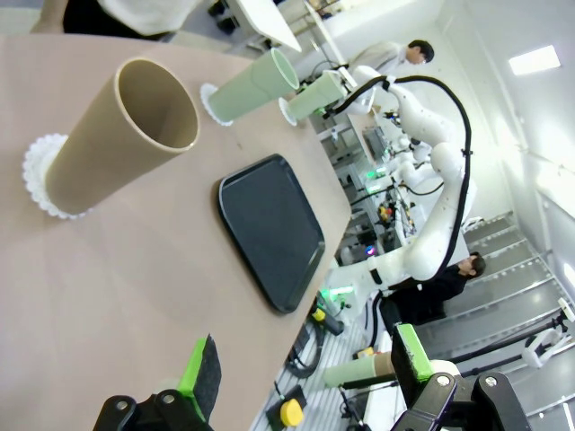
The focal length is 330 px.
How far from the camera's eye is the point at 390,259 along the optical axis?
103.4 cm

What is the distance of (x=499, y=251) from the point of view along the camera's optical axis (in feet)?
13.335

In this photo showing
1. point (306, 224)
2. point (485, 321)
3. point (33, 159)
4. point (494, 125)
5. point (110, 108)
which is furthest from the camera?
point (494, 125)

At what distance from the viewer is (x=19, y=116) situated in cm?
24.9

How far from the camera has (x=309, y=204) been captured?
81.6cm

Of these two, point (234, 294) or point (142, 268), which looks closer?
point (142, 268)

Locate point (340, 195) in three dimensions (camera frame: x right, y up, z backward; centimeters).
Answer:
(19.1, 9.1, -113.9)

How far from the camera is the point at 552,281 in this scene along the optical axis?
304.9 cm

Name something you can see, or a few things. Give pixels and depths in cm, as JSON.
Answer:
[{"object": "tan cup", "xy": [121, 135], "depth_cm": 19.9}]

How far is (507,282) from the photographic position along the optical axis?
3.534 metres

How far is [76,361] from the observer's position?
0.237 m

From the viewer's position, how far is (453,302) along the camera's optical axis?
3.840 m

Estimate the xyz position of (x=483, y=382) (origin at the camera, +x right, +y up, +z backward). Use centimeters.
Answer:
(5.8, -4.7, -7.5)

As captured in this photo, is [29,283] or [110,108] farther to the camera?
[29,283]

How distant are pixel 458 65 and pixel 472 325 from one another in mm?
3608

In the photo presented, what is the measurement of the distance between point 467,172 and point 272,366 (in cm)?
79.2

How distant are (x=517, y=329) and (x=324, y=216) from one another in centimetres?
343.1

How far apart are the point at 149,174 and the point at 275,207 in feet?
1.028
